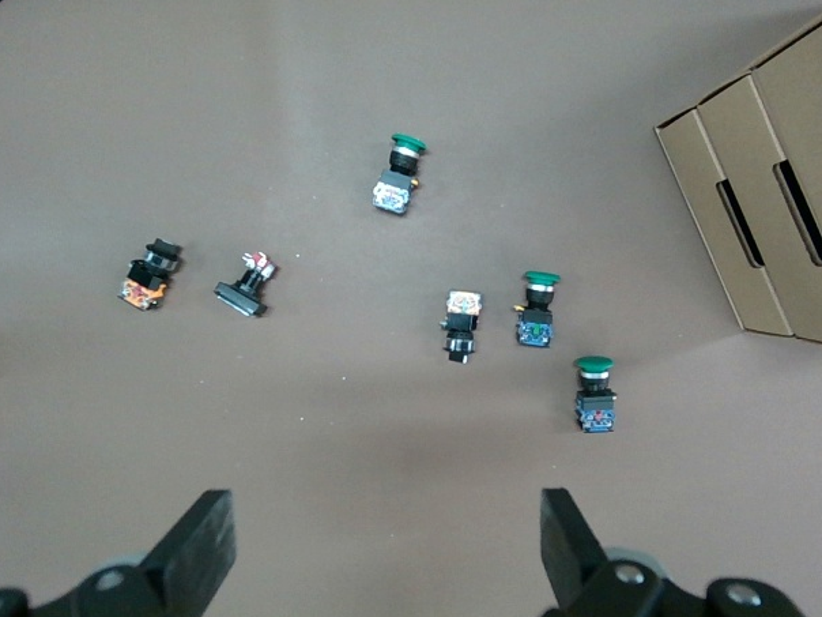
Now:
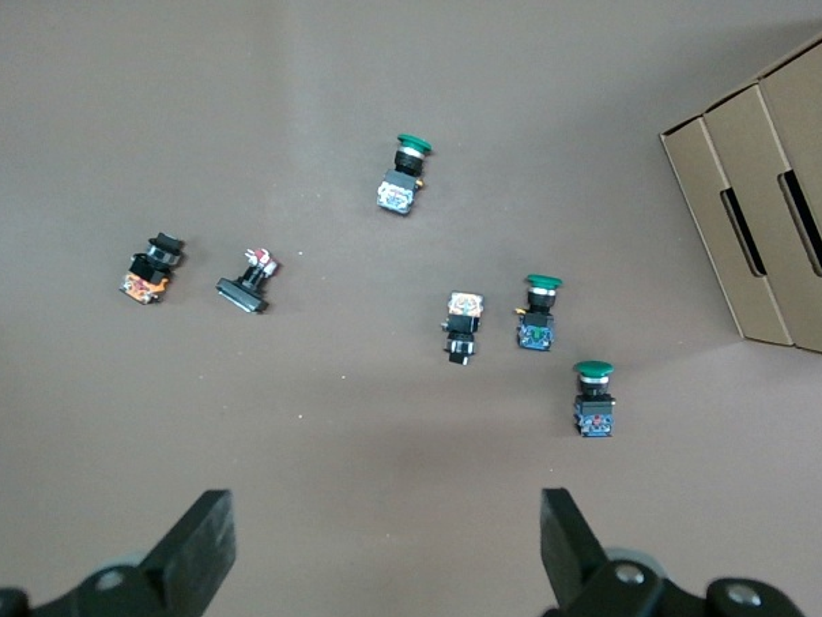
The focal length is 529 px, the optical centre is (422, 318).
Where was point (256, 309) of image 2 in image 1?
[255, 313]
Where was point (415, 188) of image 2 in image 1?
[411, 188]
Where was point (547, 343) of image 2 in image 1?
[547, 340]
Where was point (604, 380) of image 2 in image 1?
[605, 375]
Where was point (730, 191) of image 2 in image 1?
[726, 182]
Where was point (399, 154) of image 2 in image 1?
[394, 154]
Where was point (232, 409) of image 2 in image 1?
[233, 413]
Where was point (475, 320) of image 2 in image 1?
[474, 318]
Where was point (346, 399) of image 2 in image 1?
[347, 400]
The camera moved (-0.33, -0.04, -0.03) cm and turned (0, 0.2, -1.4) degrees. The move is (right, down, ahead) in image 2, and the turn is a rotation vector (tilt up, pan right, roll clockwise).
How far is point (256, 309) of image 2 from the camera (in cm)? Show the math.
In image 1: (255, 313)
Lens distortion: small
With the camera's turn undone = (255, 313) rotated by (0, -0.2, 1.4) degrees = (253, 309)
Disparity in x = 253 − 256 = -3 px, too small to triangulate
Estimated depth ≈ 56.2 cm
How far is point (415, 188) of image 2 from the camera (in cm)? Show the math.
In image 1: (411, 188)
Lens distortion: small
With the camera's turn undone = (411, 188) rotated by (0, -0.2, 1.4) degrees = (412, 188)
Disparity in x = 412 − 415 = -3 px, too small to triangulate
Estimated depth ≈ 55.0 cm
